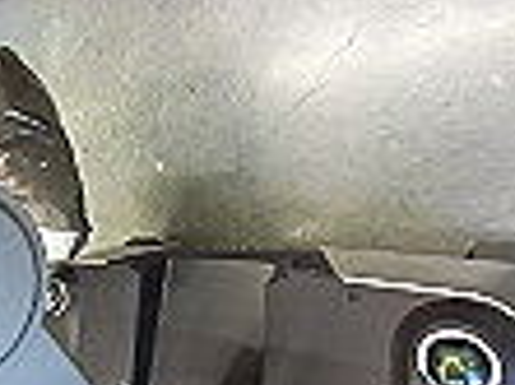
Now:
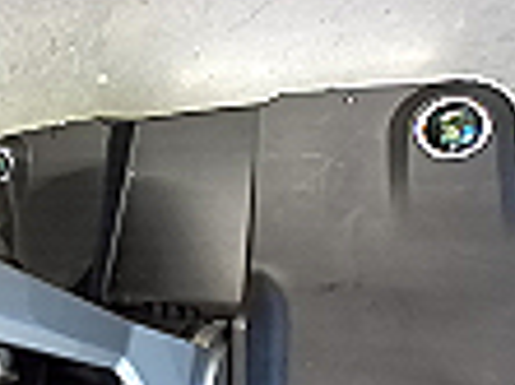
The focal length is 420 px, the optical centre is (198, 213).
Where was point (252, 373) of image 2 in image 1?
out of view
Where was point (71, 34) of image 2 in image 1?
[131, 120]
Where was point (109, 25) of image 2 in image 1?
[161, 112]
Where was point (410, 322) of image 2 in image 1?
out of view
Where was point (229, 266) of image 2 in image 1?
out of view
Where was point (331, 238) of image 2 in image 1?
out of view
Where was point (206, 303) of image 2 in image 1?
out of view
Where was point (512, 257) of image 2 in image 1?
out of view
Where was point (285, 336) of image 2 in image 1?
out of view
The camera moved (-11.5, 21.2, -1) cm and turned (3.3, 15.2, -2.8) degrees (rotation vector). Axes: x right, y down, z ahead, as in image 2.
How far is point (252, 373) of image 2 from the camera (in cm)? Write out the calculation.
Same point in image 1: out of view, so can't triangulate
Depth ≈ 35.8 cm
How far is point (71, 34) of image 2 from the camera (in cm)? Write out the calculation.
Same point in image 1: (131, 120)
Lens distortion: small
Corrected for the turn = (131, 120) rotated by (-3.3, -15.2, 2.8) degrees = (15, 133)
Parallax in y = 133 - 34 = 99 px
Pixels from centre = 133 - 213 = -80 px
Depth = (focal length · move down - pixels from centre · move ahead) / parallax = (420 · 21.2 - (-80) · (-1)) / 99 = (8904 - 80) / 99 = 8824 / 99 = 89.1 cm
